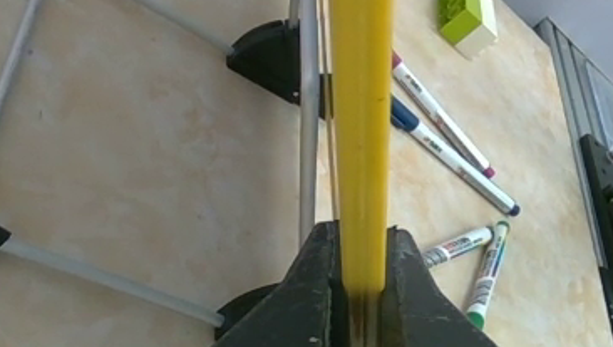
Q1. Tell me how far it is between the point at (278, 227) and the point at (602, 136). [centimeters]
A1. 52.5 cm.

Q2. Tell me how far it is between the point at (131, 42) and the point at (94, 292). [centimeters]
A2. 12.6 cm.

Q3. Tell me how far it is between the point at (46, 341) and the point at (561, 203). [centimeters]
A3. 44.7 cm.

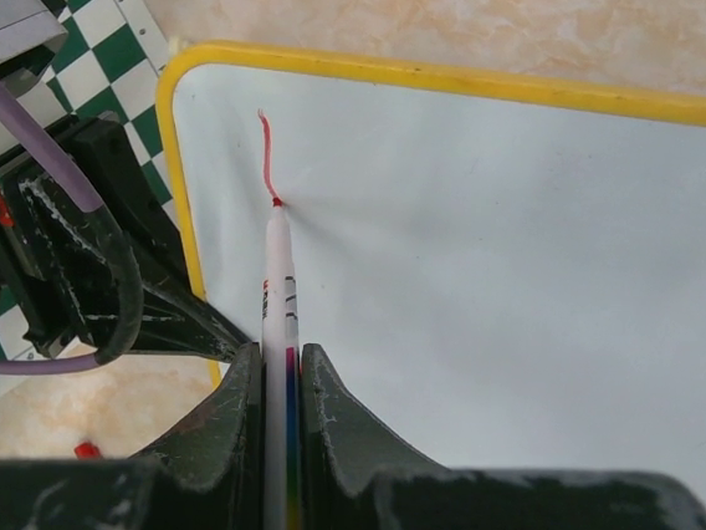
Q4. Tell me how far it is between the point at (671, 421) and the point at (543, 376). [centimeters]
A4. 4.7 cm.

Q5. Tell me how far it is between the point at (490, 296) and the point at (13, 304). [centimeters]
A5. 38.3 cm.

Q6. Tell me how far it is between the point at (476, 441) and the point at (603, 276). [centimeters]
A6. 9.7 cm.

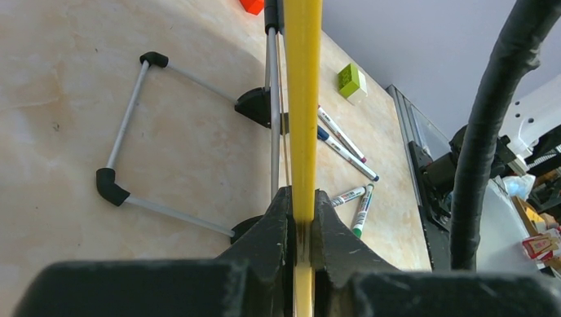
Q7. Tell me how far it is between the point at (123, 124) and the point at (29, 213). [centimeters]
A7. 8.9 cm.

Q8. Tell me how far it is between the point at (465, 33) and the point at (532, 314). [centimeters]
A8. 86.9 cm.

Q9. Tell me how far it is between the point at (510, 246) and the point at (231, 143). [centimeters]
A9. 73.6 cm.

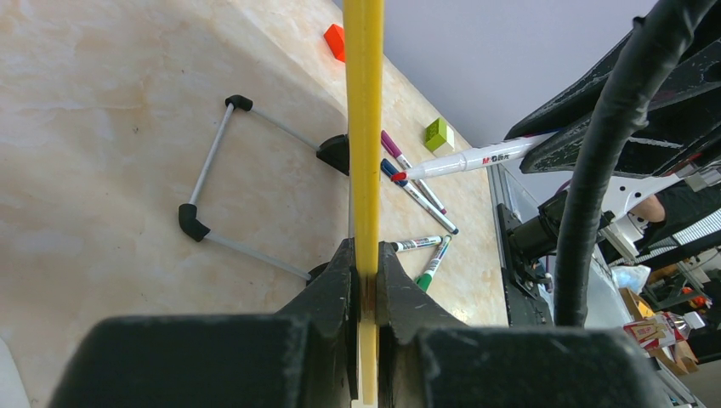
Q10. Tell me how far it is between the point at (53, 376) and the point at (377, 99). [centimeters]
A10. 6.4 cm.

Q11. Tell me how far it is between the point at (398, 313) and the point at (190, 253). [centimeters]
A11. 18.6 cm.

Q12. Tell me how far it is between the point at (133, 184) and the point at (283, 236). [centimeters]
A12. 10.8 cm.

